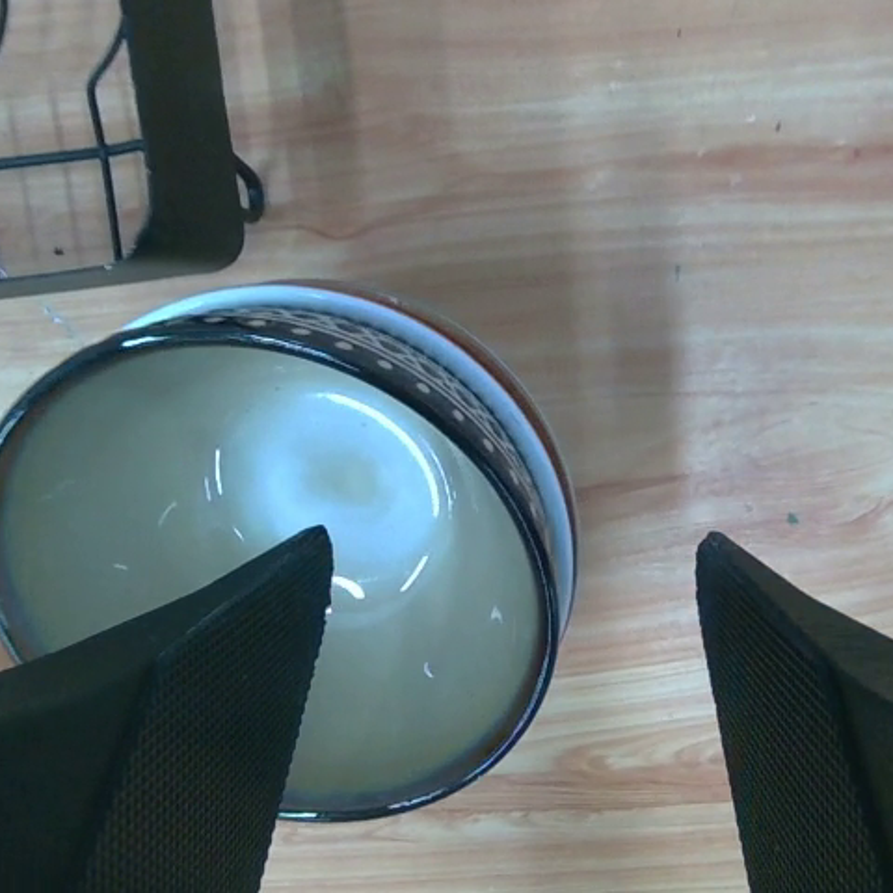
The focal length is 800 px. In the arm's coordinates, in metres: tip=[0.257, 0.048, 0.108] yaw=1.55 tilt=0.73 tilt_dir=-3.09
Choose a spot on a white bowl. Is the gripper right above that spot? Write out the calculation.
White bowl: at (553, 503)
Spot straight below the gripper: (511, 546)
Offset right in the picture ≈ 0.008 m
Offset up in the picture ≈ 0.006 m
Picture right, in the arm's axes = (cos(yaw), sin(yaw)) = (cos(1.55), sin(1.55)) = (0.021, 1.000)
Picture up, in the arm's axes = (-sin(yaw), cos(yaw)) = (-1.000, 0.021)
Move = offset right × picture right + offset up × picture up = 0.008 × (0.021, 1.000) + 0.006 × (-1.000, 0.021) = (-0.006, 0.008) m
Target = tip + move = (0.257, 0.048) + (-0.006, 0.008) = (0.251, 0.056) m
Distance to move = √((-0.006)² + 0.008²) = 0.010 m
Lined up (within 0.02 m)? 0.010 < 0.02, so yes
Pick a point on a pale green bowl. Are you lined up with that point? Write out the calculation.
Pale green bowl: at (265, 503)
Spot straight below the gripper: (511, 546)
Offset right in the picture ≈ -0.064 m
Offset up in the picture ≈ -0.002 m
Picture right, in the arm's axes = (cos(yaw), sin(yaw)) = (cos(1.55), sin(1.55)) = (0.021, 1.000)
Picture up, in the arm's axes = (-sin(yaw), cos(yaw)) = (-1.000, 0.021)
Move = offset right × picture right + offset up × picture up = -0.064 × (0.021, 1.000) + (-0.002) × (-1.000, 0.021) = (0.001, -0.064) m
Target = tip + move = (0.257, 0.048) + (0.001, -0.064) = (0.258, -0.016) m
Distance to move = √(0.001² + (-0.064)²) = 0.064 m
Lined up (within 0.02 m)? 0.064 ≥ 0.02, so no
